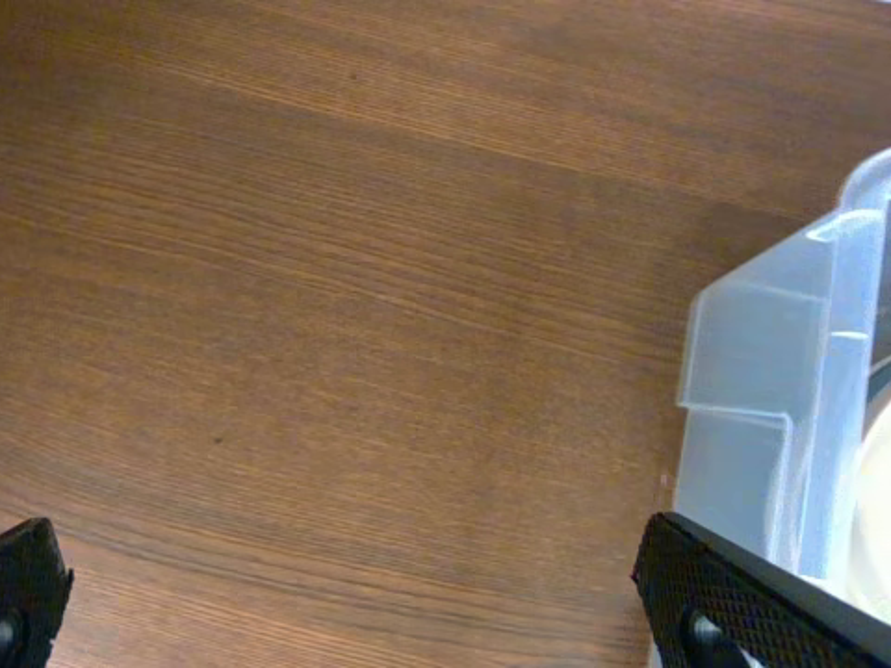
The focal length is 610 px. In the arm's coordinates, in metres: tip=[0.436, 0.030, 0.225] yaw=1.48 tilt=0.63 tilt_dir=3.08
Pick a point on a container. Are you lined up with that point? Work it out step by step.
Container: pixel (832, 305)
Spot straight below the gripper: (362, 471)
Offset right in the image ≈ 0.158 m
Offset up in the image ≈ 0.064 m
Image right, in the arm's axes = (cos(yaw), sin(yaw)) = (cos(1.48), sin(1.48)) = (0.091, 0.996)
Image up, in the arm's axes = (-sin(yaw), cos(yaw)) = (-0.996, 0.091)
Move = offset right × image right + offset up × image up = 0.158 × (0.091, 0.996) + 0.064 × (-0.996, 0.091) = (-0.049, 0.163) m
New position = tip + move = (0.436, 0.030) + (-0.049, 0.163) = (0.387, 0.193) m
Length of the move = √((-0.049)² + 0.163²) = 0.170 m
Lined up (within 0.02 m)? 0.170 ≥ 0.02, so no
